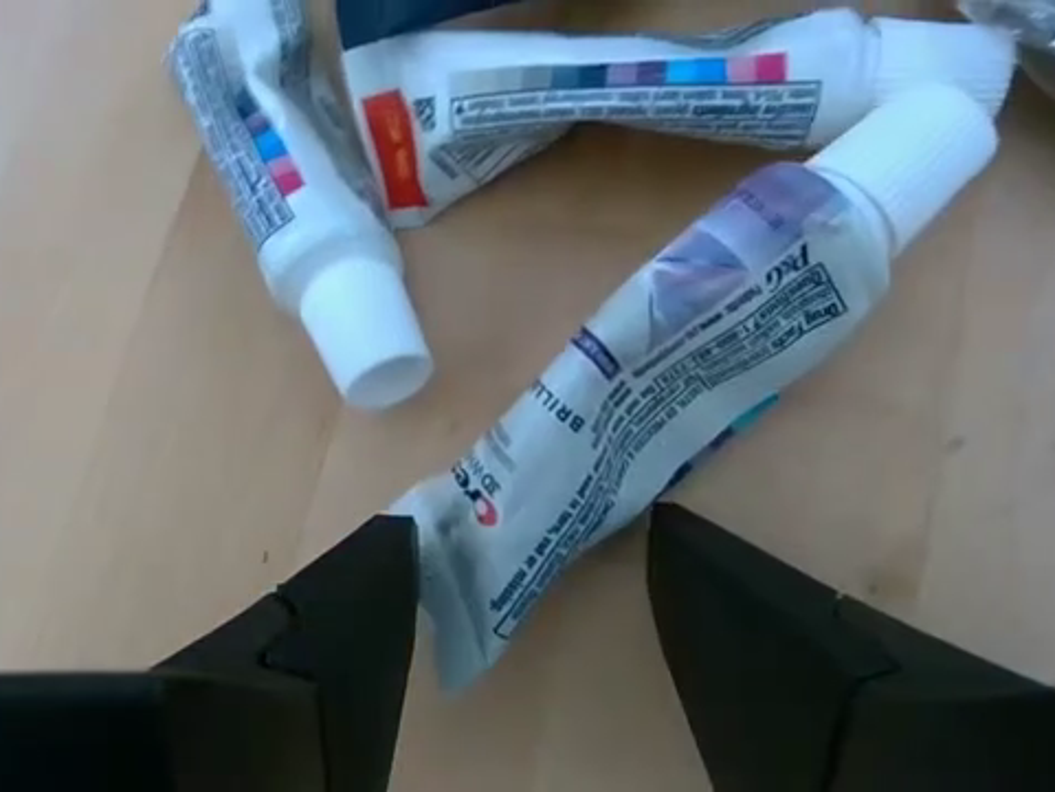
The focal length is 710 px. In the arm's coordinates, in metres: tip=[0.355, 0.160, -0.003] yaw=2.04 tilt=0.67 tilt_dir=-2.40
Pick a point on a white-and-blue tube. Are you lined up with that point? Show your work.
White-and-blue tube: pixel (680, 375)
Where the gripper would land if it went straight down: (531, 527)
Error right in the image ≈ 0.022 m
Error up in the image ≈ 0.018 m
Image right, in the arm's axes = (cos(yaw), sin(yaw)) = (cos(2.04), sin(2.04)) = (-0.452, 0.892)
Image up, in the arm's axes = (-sin(yaw), cos(yaw)) = (-0.892, -0.452)
Move = error right × image right + error up × image up = 0.022 × (-0.452, 0.892) + 0.018 × (-0.892, -0.452) = (-0.026, 0.011) m
Target = tip + move = (0.355, 0.160) + (-0.026, 0.011) = (0.329, 0.171) m
Length of the move = √((-0.026)² + 0.011²) = 0.028 m
Lined up (within 0.02 m)? 0.028 ≥ 0.02, so no
